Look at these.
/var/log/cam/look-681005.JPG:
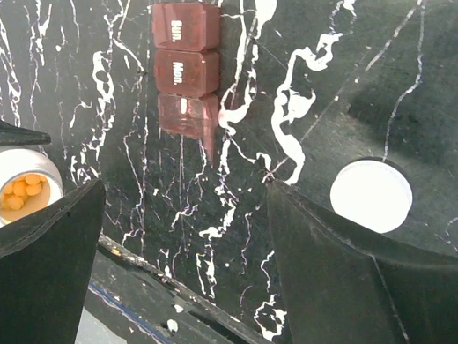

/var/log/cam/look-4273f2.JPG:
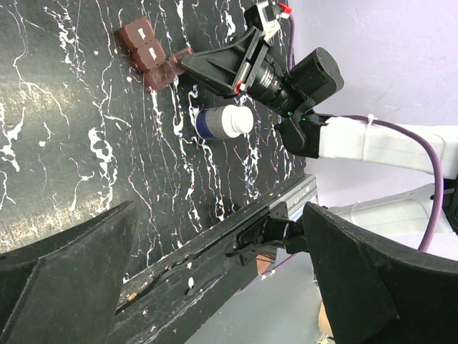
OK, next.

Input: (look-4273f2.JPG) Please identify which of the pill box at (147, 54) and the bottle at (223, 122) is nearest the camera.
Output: the pill box
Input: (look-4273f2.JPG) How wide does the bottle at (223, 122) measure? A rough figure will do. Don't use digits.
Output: five centimetres
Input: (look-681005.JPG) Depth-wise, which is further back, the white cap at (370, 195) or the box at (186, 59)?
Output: the box
